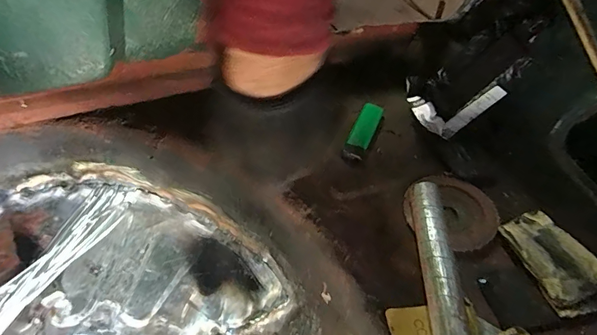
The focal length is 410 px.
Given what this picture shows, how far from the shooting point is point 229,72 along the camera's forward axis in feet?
0.79

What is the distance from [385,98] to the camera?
1.606 ft

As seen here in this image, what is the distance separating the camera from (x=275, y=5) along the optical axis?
21.4 cm

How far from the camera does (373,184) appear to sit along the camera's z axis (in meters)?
0.41

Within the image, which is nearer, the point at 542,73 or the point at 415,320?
the point at 415,320

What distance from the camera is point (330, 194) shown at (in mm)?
398

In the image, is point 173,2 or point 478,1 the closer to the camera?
point 173,2

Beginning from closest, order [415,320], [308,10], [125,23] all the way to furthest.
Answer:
[308,10] → [415,320] → [125,23]

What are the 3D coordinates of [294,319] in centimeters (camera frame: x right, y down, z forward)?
(-0.4, 16.4, 44.5)

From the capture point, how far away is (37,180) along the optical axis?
489mm

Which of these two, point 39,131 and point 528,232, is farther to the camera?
point 39,131

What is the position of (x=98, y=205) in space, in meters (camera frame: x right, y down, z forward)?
(-0.222, 0.042, 0.445)

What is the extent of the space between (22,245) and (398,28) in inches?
19.13

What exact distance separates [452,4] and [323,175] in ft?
0.87

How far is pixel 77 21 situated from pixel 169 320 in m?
0.31

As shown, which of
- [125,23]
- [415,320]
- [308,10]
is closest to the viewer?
[308,10]

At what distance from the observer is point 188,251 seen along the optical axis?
0.49 meters

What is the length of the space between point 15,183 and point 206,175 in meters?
0.24

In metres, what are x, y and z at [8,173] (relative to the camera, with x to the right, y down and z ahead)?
(-0.340, 0.007, 0.464)

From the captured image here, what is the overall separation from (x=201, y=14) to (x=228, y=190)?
0.18 meters

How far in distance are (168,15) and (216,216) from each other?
233 millimetres

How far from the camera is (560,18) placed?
34.2 centimetres

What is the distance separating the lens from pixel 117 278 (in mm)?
459
